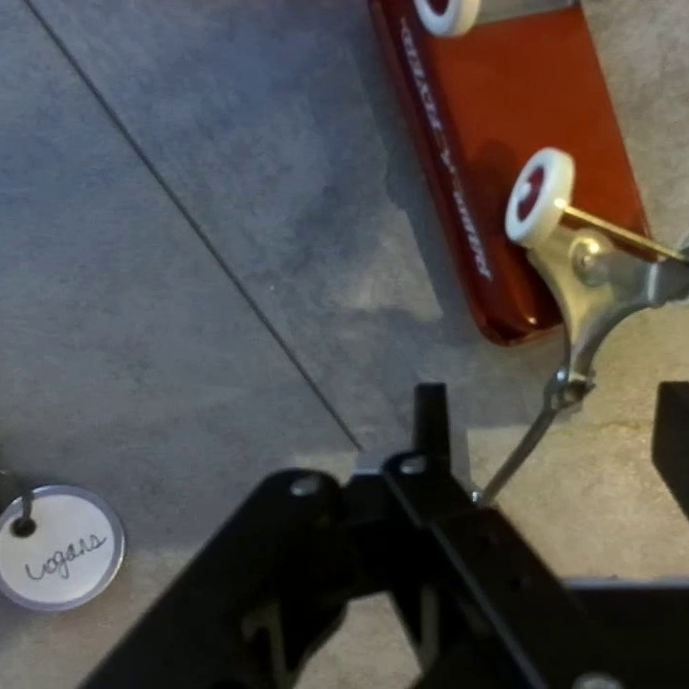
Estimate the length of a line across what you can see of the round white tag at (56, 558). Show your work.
Real span ~ 3.1 cm
Opposite edges: (56, 485), (56, 611)
Span in pixels = 611 - 485 = 126 px
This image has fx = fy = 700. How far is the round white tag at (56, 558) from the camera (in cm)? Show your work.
Distance = focal length * real span / span in pixels = 700 * 3.1 / 126 = 17.2 cm
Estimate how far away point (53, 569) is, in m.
0.178
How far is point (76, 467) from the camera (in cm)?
18.1
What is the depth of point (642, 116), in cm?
19.2
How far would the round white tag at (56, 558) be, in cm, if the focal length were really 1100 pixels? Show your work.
Distance = focal length * real span / span in pixels = 1100 * 3.1 / 126 = 27.1 cm
